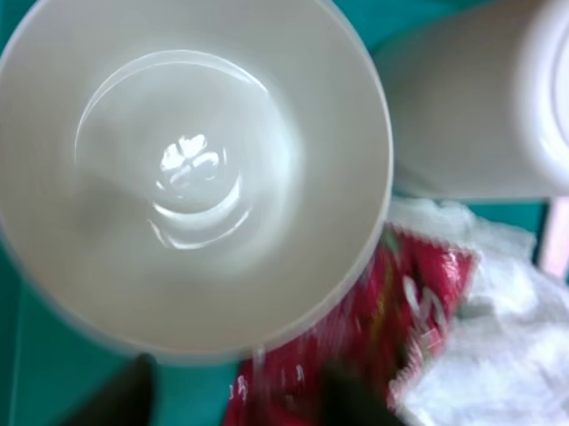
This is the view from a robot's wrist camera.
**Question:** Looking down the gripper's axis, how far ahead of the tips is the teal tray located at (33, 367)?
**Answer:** About 6.8 cm along the axis.

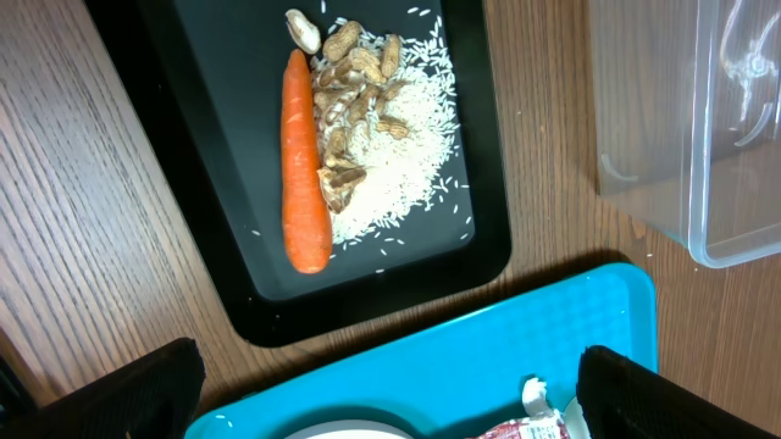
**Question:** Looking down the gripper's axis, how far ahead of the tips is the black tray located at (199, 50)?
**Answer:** About 17.3 cm along the axis.

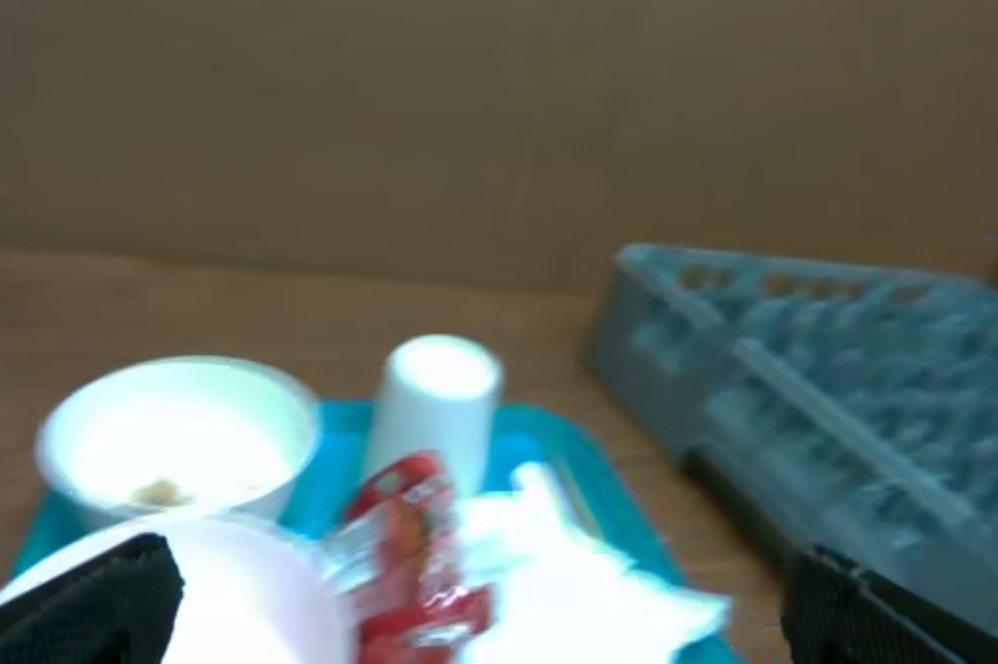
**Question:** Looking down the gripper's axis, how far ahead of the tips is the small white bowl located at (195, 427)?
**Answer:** About 21.3 cm along the axis.

